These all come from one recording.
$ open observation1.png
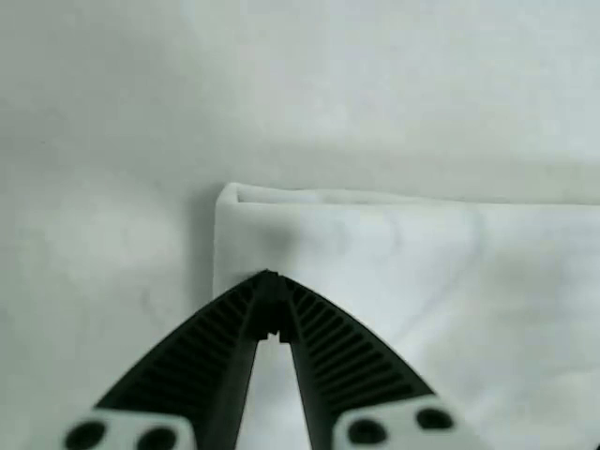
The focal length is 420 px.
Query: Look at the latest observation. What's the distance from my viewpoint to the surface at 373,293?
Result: 6.2 in
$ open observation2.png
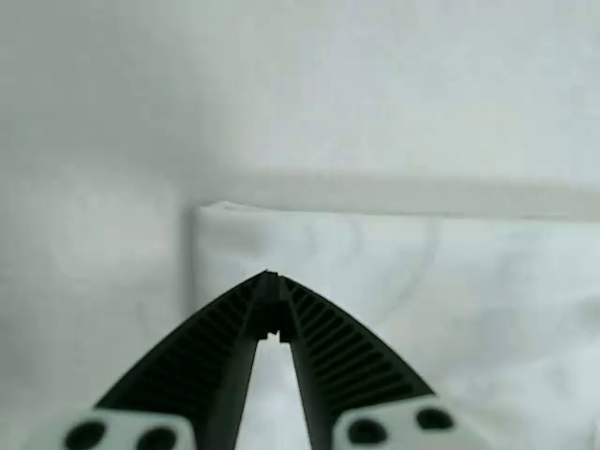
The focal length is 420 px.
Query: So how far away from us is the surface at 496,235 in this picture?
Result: 6.5 in
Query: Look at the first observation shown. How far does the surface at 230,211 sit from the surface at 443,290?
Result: 3.3 in
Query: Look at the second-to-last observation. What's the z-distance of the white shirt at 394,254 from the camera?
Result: 5.9 in
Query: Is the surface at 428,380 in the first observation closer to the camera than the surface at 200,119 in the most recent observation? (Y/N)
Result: N
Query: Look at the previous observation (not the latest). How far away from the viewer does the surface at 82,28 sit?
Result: 4.8 in
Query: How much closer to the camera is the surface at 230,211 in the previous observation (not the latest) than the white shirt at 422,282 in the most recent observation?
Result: 1.2 in
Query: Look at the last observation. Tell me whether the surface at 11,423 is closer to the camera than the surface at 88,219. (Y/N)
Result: N
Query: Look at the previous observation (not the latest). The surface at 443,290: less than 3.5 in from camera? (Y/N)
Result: N
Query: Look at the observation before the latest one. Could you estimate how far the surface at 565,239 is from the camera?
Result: 6.0 in
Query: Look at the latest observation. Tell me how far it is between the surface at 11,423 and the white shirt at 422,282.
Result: 7.4 in
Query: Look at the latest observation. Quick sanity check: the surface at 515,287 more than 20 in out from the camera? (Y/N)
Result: N
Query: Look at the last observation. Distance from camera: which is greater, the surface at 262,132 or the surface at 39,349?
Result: the surface at 39,349
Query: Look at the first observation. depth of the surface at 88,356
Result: 6.4 in
